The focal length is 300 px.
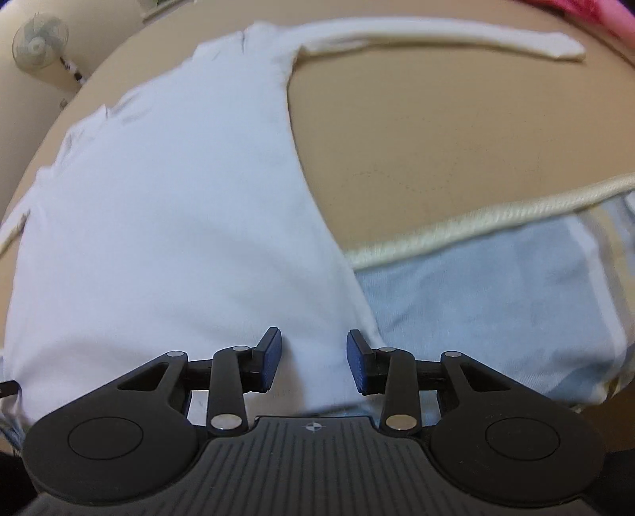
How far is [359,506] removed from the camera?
37 millimetres
